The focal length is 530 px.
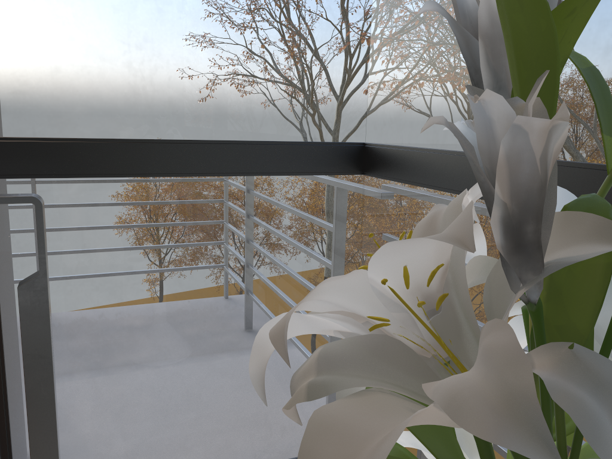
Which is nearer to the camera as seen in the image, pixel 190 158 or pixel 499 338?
pixel 499 338

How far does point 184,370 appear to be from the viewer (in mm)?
6269

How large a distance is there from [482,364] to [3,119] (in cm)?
365

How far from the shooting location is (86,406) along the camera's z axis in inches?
213

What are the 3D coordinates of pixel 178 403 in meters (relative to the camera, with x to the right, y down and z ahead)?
(-1.43, 2.01, 5.93)

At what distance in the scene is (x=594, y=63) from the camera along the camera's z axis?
2881mm

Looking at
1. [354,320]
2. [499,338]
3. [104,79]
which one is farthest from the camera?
[104,79]

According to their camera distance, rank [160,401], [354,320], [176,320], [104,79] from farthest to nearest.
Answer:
1. [176,320]
2. [160,401]
3. [104,79]
4. [354,320]

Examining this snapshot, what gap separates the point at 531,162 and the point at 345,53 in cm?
2229

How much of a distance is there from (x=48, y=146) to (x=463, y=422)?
48.7 inches

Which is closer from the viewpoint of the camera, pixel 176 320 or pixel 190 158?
pixel 190 158

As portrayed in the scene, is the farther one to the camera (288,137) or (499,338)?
(288,137)

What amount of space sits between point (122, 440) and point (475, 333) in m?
6.07

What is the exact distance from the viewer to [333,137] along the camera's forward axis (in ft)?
73.8

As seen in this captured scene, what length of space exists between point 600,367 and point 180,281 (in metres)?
3.59

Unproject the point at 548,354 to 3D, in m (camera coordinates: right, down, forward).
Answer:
(0.10, 0.05, 0.22)

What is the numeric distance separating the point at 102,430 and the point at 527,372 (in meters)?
6.10

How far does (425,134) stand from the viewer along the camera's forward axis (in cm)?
372

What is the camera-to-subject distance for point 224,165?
139 centimetres

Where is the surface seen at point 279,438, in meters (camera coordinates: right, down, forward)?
(-0.30, 2.43, 6.00)

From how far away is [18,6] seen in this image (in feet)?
10.6

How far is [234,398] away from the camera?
6.23m

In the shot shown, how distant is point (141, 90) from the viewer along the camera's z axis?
3604 millimetres
